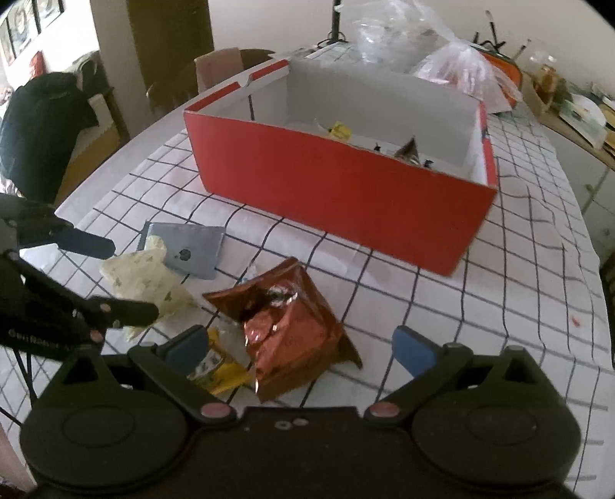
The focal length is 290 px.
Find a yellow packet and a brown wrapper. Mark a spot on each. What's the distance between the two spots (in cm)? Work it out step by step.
Yellow packet: at (218, 373), depth ≈ 17.6 cm
Brown wrapper: at (295, 336), depth ≈ 17.1 cm
Difference in the image plane ≈ 5.9 cm
Depth difference = 17.6 - 17.1 = 0.5 cm
Total distance = √(difference in the image plane² + depth difference²) = √(5.9² + 0.5²) = 5.9 cm
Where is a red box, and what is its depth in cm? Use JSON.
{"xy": [263, 151], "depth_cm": 22.2}
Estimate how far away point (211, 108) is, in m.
0.259
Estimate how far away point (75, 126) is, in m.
1.142
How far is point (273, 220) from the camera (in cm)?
28.6
